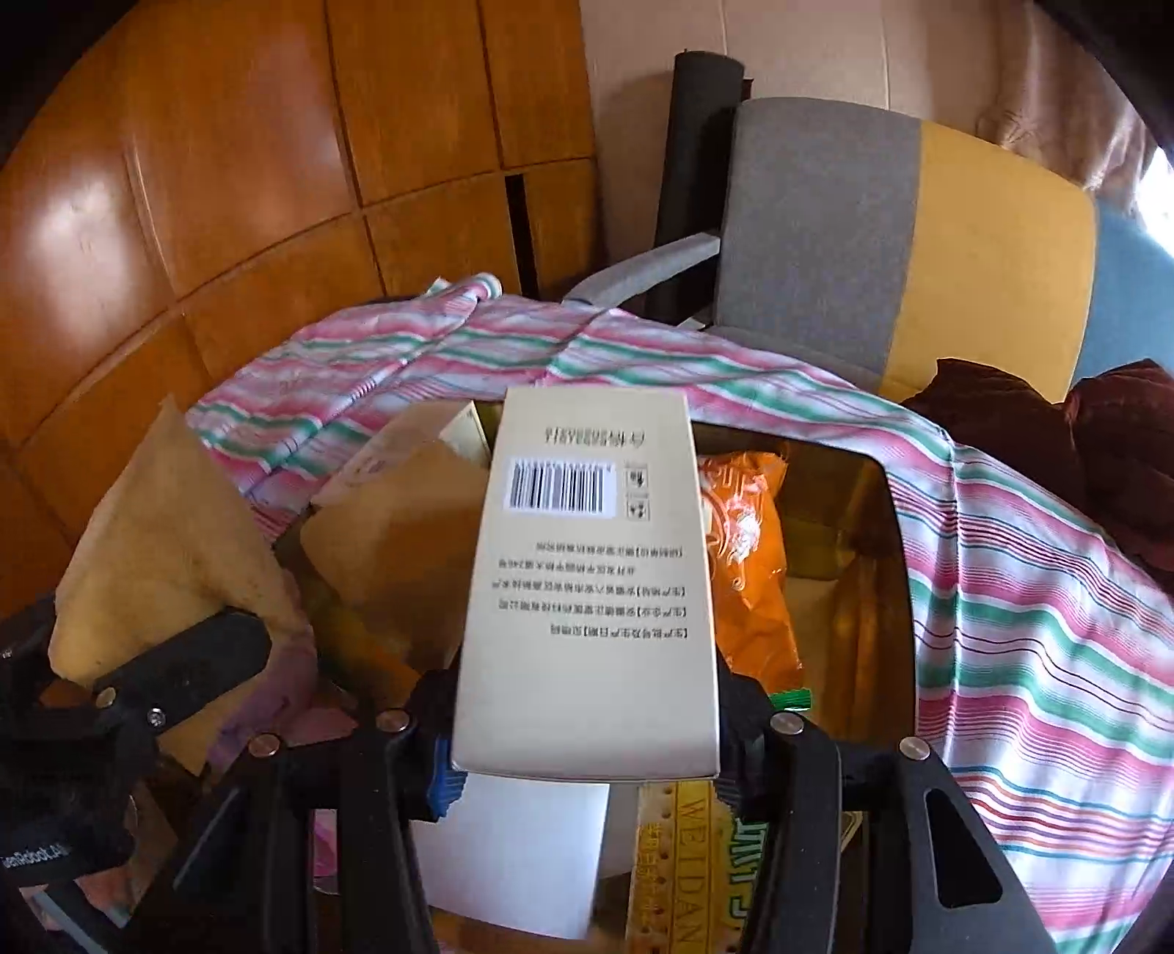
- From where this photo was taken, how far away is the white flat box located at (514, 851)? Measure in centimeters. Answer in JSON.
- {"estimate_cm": 9.9}
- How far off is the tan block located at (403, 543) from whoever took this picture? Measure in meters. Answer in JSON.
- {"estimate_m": 0.141}
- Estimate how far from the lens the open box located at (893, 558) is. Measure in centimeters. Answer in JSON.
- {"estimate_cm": 15.2}
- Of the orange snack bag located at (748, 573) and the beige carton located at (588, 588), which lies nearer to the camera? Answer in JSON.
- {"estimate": "beige carton"}
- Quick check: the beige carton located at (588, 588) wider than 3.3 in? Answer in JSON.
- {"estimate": false}
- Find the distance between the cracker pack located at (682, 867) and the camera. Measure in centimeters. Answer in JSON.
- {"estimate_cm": 8.6}
